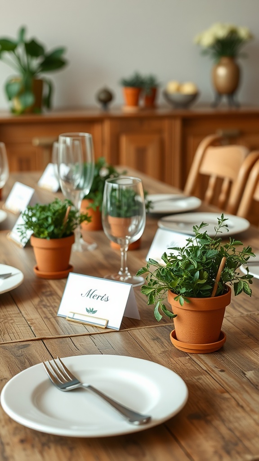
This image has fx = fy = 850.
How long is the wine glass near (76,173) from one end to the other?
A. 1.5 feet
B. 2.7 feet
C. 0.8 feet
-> C.
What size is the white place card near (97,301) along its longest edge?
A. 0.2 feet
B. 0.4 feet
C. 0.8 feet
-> B.
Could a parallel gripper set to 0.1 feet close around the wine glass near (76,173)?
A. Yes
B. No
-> B.
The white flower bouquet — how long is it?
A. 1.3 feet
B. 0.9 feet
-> B.
